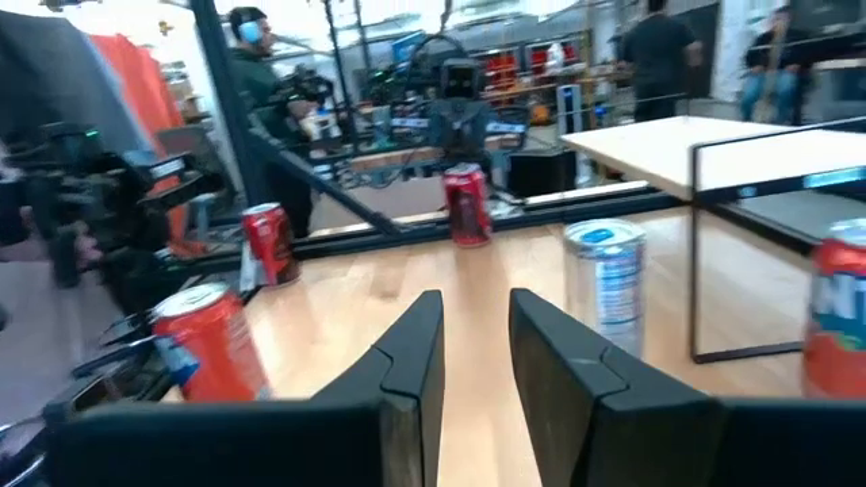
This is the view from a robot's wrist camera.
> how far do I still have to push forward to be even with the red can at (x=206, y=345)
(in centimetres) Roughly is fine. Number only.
19
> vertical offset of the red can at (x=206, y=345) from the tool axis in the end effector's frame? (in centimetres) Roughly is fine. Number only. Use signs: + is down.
13
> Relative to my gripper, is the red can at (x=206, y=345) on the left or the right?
left
